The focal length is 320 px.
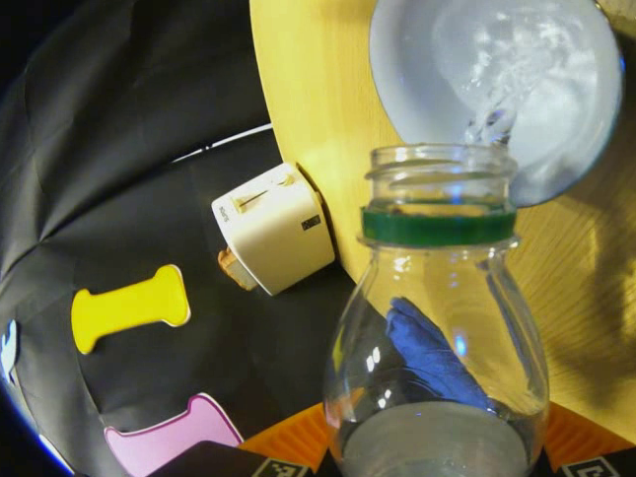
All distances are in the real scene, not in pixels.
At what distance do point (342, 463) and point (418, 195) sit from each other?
0.298 feet

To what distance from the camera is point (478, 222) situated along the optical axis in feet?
0.219

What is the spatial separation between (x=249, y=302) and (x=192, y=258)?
0.163 m

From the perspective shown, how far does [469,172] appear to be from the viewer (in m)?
0.069

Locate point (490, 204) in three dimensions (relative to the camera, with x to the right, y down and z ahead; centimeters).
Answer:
(4.1, -1.0, 6.8)

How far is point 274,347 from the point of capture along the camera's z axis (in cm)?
48.3

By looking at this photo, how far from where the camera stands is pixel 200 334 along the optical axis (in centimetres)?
51.7

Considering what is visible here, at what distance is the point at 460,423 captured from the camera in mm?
64

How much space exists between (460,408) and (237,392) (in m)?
0.475

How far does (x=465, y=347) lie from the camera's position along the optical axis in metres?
0.067

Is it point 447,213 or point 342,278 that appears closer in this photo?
point 447,213

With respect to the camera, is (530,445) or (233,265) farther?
(233,265)

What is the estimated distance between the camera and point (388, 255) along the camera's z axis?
7.9 centimetres

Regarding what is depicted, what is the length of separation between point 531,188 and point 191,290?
590mm

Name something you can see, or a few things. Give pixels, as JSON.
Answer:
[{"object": "open white teacup", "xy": [496, 67]}, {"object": "clear water bottle", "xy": [437, 353]}]

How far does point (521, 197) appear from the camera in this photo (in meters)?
0.076

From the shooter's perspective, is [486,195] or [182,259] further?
[182,259]

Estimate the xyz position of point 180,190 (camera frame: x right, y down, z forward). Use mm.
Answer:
(-327, -119, 674)
